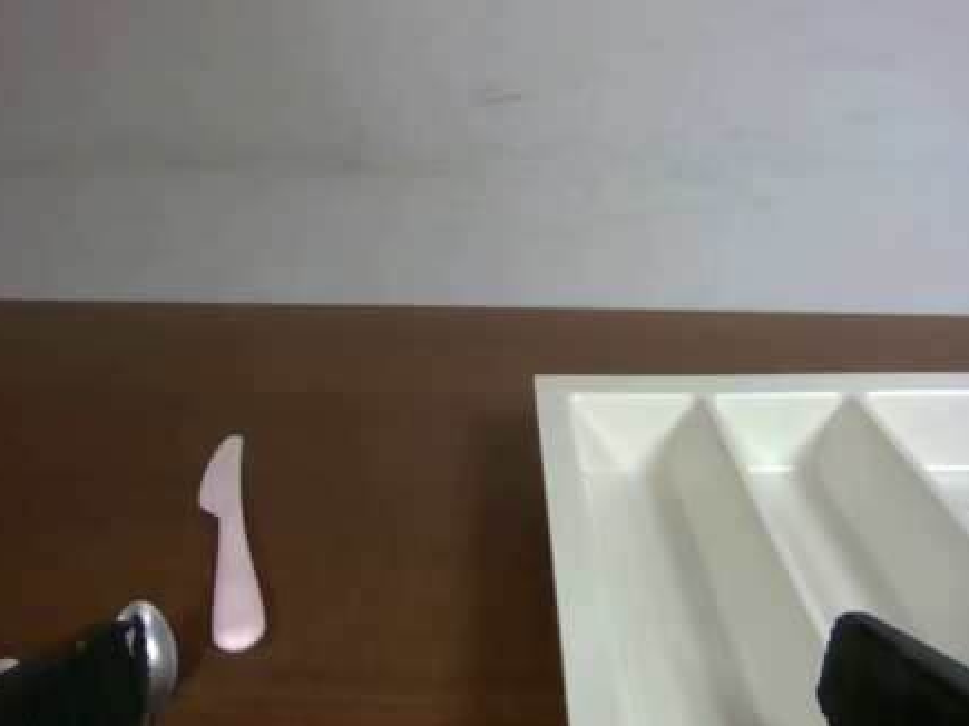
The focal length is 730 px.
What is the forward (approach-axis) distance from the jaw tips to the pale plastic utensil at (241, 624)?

163 mm

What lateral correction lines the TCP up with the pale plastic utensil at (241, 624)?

104 mm left

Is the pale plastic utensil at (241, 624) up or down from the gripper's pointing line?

down

